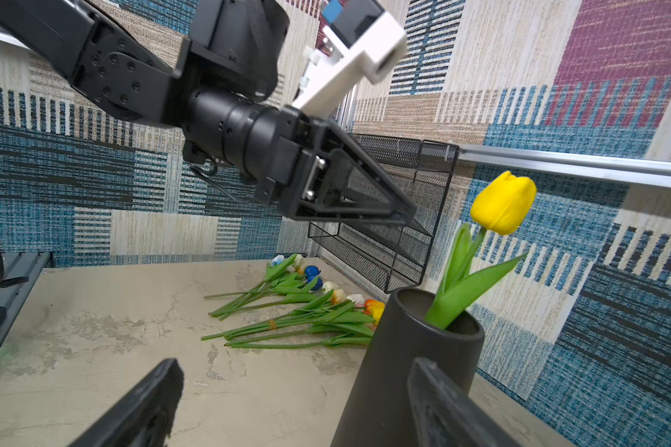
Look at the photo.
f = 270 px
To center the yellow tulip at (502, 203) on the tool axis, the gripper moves 16 cm right and 1 cm up.
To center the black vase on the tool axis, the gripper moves 7 cm right and 15 cm down.
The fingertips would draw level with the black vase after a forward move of 6 cm.
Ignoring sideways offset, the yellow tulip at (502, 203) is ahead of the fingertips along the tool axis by 12 cm.
